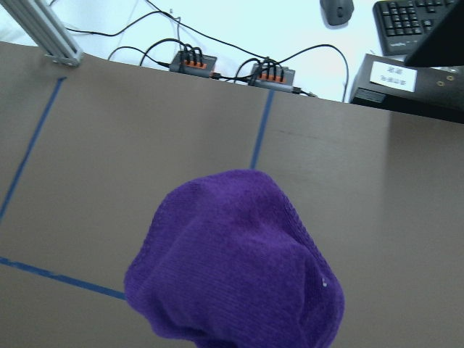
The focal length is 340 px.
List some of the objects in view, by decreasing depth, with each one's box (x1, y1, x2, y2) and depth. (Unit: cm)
black cable: [191, 46, 203, 66]; 76.8 cm
black keyboard: [373, 0, 458, 56]; 73.5 cm
black box: [169, 50, 217, 78]; 71.3 cm
black cable: [248, 59, 266, 86]; 66.9 cm
black box: [349, 54, 464, 123]; 61.8 cm

